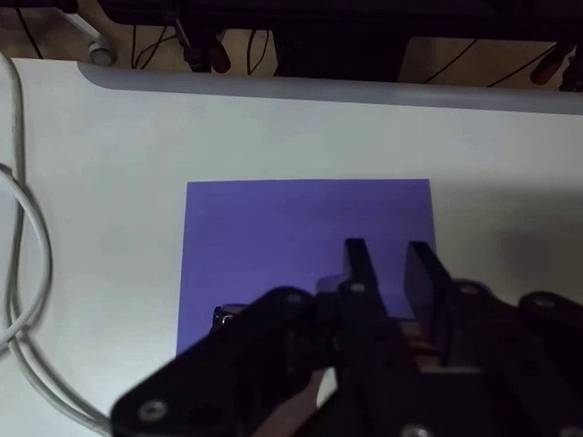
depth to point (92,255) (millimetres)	474
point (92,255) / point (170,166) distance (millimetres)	124
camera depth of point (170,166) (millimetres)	495
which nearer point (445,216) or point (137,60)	point (445,216)
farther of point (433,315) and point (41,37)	point (41,37)
